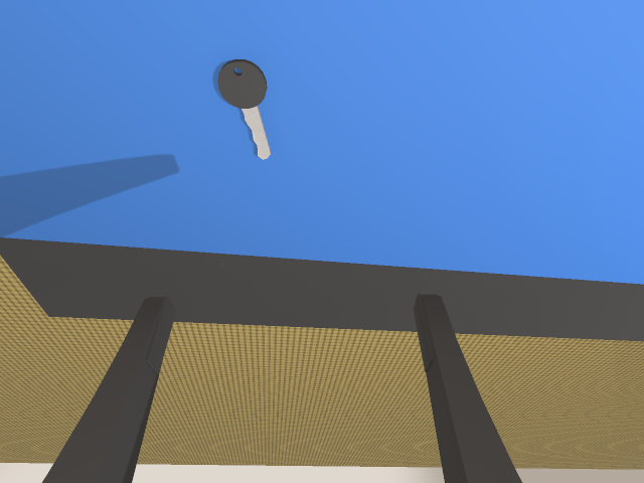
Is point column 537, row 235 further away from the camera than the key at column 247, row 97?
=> Yes.
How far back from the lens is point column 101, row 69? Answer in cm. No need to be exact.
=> Its depth is about 19 centimeters.
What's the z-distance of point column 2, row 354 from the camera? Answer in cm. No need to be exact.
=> I'd estimate 213 centimeters.
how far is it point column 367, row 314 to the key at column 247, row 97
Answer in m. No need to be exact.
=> approx 0.23 meters
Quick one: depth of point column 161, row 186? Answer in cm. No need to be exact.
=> Close to 24 centimeters.
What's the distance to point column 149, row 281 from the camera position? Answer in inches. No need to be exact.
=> 12 inches from the camera.
